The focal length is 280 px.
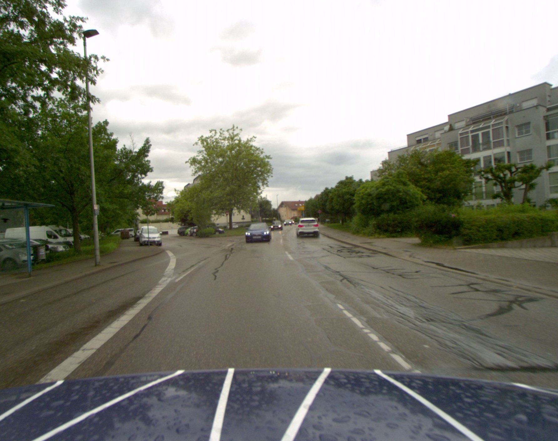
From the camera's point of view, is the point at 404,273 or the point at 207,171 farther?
the point at 207,171

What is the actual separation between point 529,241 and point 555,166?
86.0ft

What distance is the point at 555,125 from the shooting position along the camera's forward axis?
34007 millimetres

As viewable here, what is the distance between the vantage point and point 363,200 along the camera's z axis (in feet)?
72.4

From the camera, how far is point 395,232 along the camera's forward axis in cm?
1906

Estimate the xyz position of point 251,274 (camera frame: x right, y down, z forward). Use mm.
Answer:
(-964, 1695, 8876)

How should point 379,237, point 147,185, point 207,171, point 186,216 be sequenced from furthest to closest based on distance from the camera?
1. point 186,216
2. point 207,171
3. point 379,237
4. point 147,185

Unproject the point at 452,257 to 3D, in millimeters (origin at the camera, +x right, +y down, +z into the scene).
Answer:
(5882, 1325, 11203)

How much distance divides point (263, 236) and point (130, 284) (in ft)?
49.1

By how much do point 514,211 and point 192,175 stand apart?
4179 centimetres

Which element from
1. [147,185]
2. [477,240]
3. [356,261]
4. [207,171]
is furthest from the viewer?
[207,171]

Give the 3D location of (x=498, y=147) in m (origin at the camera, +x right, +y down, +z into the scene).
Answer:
(22.97, -7.88, 35.54)

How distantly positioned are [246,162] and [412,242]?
94.1ft

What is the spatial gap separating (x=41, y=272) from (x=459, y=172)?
30.3m

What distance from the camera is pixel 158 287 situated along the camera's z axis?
7175mm

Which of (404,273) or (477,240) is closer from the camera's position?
(404,273)

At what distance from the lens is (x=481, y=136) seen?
36.6 meters

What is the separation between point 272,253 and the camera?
14674 millimetres

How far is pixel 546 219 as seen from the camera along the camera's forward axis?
605 inches

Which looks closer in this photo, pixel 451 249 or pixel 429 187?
pixel 451 249

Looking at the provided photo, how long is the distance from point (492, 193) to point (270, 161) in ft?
92.8

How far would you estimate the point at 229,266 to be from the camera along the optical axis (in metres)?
10.7

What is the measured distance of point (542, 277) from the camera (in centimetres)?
782
